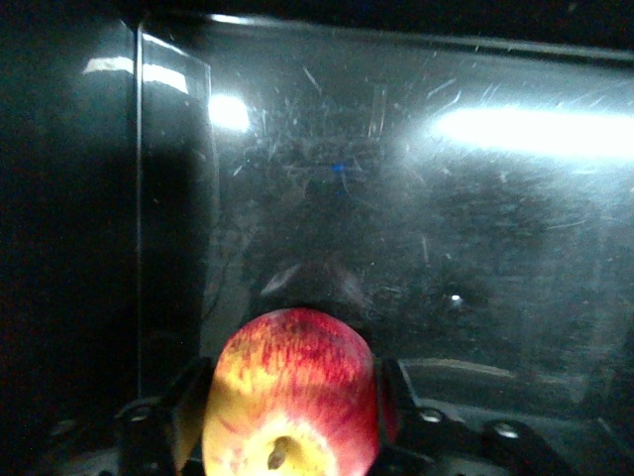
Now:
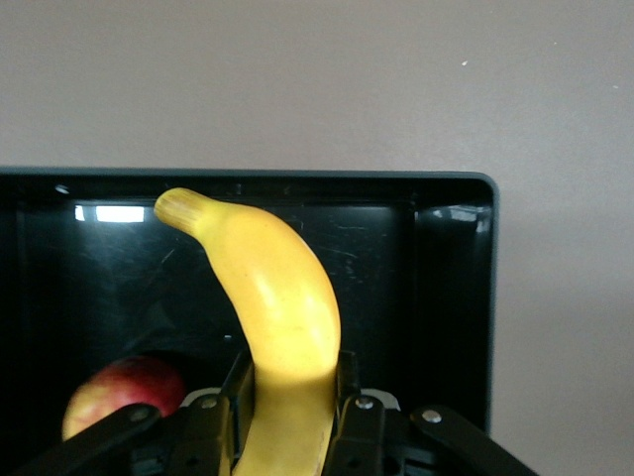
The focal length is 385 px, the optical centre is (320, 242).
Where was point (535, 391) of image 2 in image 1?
out of view
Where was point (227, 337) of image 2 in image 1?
[447, 299]
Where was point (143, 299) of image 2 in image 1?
[318, 212]
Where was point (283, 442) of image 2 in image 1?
out of view
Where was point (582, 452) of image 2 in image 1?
out of view
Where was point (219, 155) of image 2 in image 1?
out of view
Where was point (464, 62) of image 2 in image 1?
out of view
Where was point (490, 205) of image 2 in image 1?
out of view
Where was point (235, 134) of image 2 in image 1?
out of view
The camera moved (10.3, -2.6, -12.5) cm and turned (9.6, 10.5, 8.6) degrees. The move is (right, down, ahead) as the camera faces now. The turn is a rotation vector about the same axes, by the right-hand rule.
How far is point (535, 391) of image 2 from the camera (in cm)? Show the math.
In image 1: out of view, so can't triangulate
Estimated depth: about 33.6 cm
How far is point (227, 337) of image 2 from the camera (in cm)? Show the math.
In image 1: (447, 299)
Lens distortion: small
Corrected for the turn = (447, 299) rotated by (-9.6, -10.5, -8.6) degrees = (387, 348)
Parallax in x = 387 - 227 = 160 px
Pixels from centre = 387 - 320 = 67 px
Depth = (focal length * move right - pixels from centre * move ahead) / parallax = (385 * 10.3 - 67 * (-12.5)) / 160 = (3965.5 - (-837.5)) / 160 = 4803 / 160 = 30.0 cm
